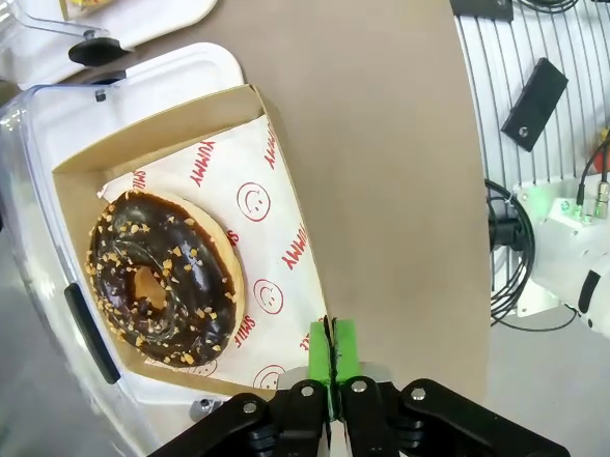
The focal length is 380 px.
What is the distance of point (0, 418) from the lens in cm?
191.8

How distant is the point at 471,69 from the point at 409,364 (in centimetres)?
44.2

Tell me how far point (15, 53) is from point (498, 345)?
1676 millimetres

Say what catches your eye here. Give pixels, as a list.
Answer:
- donut [166, 277]

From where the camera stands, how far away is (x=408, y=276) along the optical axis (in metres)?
0.445

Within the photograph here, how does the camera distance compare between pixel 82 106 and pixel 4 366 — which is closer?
pixel 82 106

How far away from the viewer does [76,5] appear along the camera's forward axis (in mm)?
330

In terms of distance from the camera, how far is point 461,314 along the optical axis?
45.8cm

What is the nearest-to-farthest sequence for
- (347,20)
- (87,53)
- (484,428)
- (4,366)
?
(484,428)
(87,53)
(347,20)
(4,366)

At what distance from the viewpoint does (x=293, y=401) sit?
98 millimetres

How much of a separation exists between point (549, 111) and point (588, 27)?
7.93 inches

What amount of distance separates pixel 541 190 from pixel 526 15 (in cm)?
28.9

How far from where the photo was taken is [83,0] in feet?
1.072

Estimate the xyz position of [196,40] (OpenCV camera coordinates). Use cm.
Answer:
(-12.0, -21.1, 37.3)

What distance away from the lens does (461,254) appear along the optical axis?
0.433 meters

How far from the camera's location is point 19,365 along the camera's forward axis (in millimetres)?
1692

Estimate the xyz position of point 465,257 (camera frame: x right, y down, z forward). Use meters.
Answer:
(0.198, 0.035, 0.434)

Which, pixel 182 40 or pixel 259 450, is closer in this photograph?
pixel 259 450
